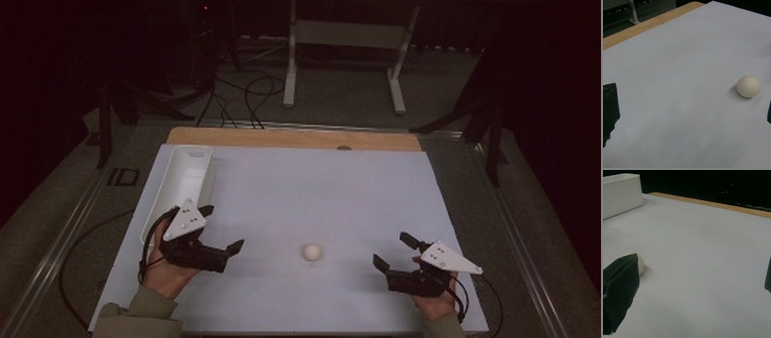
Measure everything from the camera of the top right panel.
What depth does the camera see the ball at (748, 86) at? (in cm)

Approximately 26.6 centimeters

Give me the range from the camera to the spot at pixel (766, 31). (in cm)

Approximately 46.0 centimeters

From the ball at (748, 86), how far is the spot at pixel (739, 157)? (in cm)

Approximately 11.6 centimeters

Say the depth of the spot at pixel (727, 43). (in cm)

Approximately 41.7 centimeters

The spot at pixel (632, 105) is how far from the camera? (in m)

Approximately 0.271 meters

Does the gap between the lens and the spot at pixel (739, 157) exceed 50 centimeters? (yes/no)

No

